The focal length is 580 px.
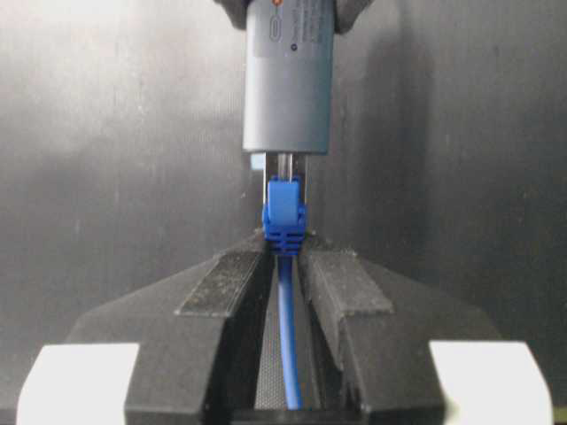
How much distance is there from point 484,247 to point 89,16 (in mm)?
202

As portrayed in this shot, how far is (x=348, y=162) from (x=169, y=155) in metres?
0.08

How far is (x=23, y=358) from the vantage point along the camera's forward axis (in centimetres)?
24.5

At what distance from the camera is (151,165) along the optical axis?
252mm

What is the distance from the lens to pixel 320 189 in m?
0.24

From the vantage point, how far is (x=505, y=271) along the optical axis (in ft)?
0.78

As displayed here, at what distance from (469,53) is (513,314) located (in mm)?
112

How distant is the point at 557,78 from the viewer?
0.802ft

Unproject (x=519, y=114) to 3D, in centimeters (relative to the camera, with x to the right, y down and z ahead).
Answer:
(10.2, -4.5, 24.4)

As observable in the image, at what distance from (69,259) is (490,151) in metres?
0.19

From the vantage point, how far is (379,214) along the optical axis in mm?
243

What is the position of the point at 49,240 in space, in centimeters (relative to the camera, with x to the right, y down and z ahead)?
(-10.1, 0.9, 25.1)

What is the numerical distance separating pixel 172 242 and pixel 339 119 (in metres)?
0.09

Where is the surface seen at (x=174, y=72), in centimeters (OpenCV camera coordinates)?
(-4.7, -6.6, 25.6)

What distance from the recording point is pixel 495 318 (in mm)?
235

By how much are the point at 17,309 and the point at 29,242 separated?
0.096 feet

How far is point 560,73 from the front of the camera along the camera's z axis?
9.63 inches

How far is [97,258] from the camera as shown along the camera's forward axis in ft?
0.81
